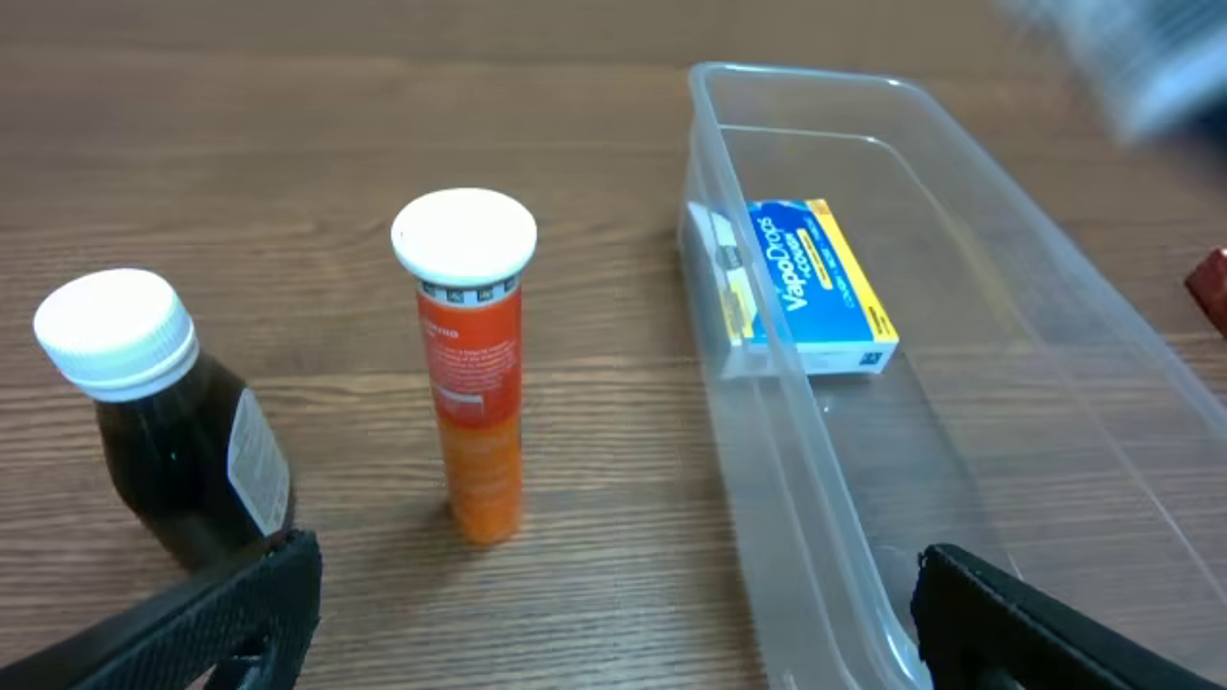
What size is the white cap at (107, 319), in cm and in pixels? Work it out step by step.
True size ≈ 3.4 cm
Endpoints: (82, 276), (152, 393)
Size in pixels = √((152 - 82)² + (393 - 276)²) = 136 px
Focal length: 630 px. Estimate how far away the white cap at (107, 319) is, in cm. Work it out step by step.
Distance from the camera = focal length × true size / size in pixels = 630 × 3.4 / 136 = 15.8 cm
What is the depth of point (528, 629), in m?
0.217
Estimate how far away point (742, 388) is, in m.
0.262
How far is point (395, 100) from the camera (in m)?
0.481
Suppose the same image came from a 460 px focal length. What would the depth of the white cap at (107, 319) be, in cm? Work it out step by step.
Distance from the camera = focal length × true size / size in pixels = 460 × 3.4 / 136 = 11.5 cm
